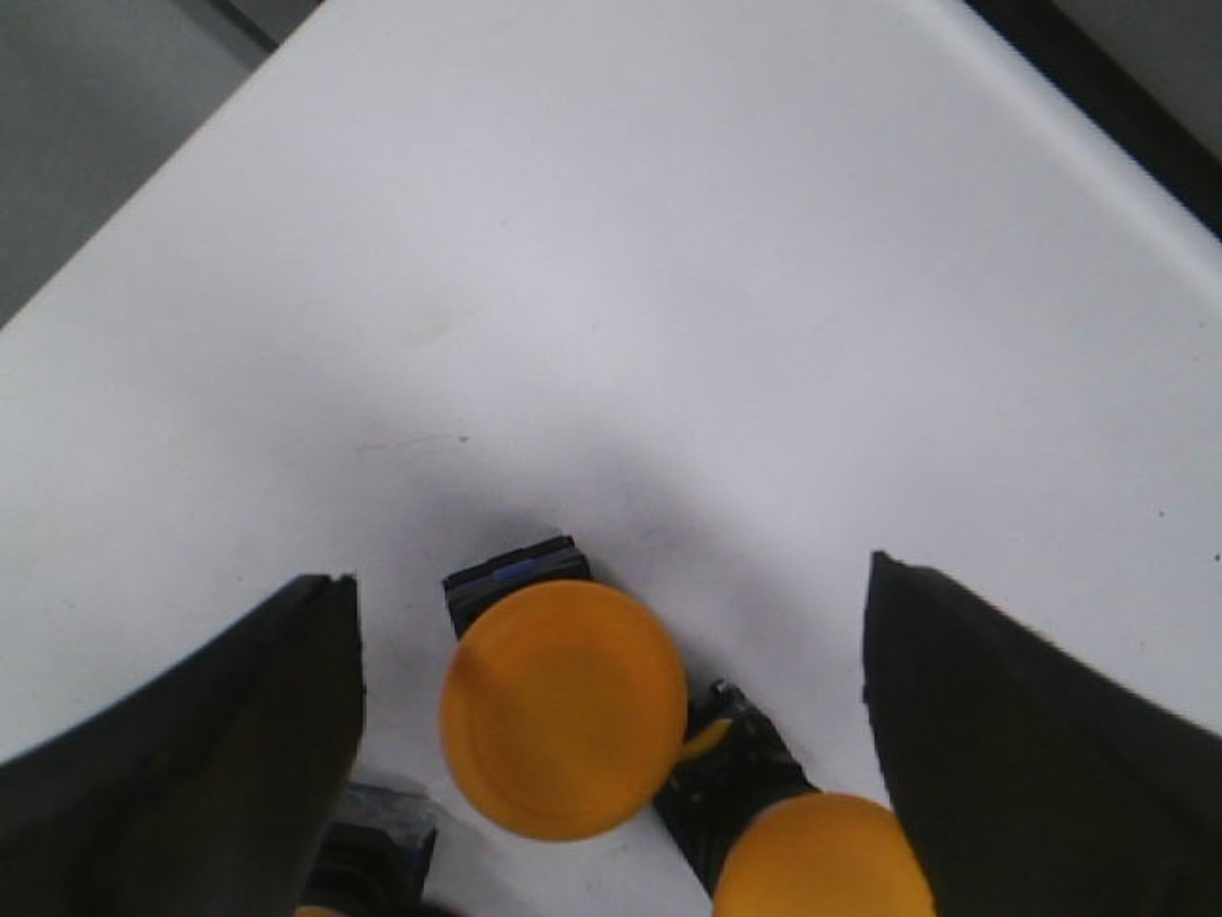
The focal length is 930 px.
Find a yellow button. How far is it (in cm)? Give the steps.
Location: (566, 688)
Opposite edges: (563, 581), (563, 839)
Size in pixels = 839 − 581 = 258 px
Real size ≈ 3.9 cm
Distance = focal length × real size / size in pixels = 930 × 3.9 / 258 = 14.1 cm
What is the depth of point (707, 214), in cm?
23.3
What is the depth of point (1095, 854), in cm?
7.1
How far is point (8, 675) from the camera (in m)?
0.200
